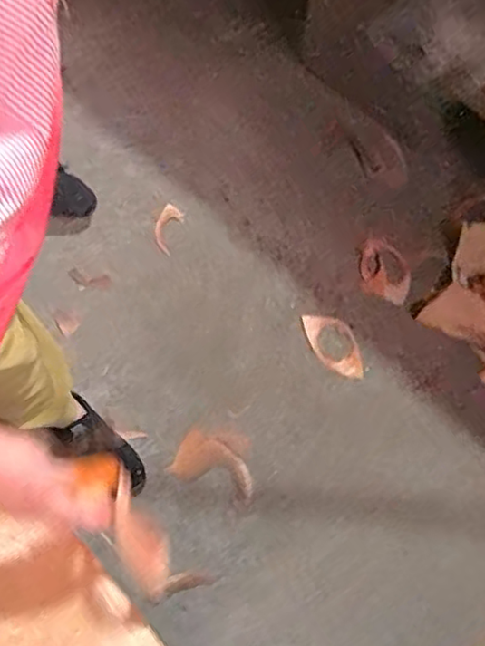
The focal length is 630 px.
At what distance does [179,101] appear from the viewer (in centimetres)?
152.9

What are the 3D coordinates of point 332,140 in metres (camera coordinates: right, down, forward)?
(0.195, -0.394, 1.479)

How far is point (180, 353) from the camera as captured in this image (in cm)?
122.0

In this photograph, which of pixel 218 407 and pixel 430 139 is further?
pixel 430 139

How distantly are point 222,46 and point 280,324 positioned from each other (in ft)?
2.321

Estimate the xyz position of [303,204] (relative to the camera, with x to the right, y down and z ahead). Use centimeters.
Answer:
(13.1, -25.4, 145.2)

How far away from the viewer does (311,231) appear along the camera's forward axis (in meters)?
1.390

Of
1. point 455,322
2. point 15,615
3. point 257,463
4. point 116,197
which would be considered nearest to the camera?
point 15,615

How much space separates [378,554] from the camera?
1039 millimetres

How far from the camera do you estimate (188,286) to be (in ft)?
4.244

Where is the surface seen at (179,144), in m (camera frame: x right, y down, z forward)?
(-0.149, -0.403, 1.517)

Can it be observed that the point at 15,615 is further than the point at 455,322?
No

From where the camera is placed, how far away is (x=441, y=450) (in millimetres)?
1124

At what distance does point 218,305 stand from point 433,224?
0.482 meters

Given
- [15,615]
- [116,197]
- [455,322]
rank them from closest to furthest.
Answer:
[15,615]
[455,322]
[116,197]

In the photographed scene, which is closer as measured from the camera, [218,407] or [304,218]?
[218,407]

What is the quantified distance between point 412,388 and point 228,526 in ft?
1.439

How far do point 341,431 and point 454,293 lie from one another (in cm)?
38.5

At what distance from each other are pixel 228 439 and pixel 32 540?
0.530m

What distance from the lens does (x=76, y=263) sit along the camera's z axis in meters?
1.308

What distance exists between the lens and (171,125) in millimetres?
1521

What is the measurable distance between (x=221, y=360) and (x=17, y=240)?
58.9 centimetres

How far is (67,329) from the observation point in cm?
123.3
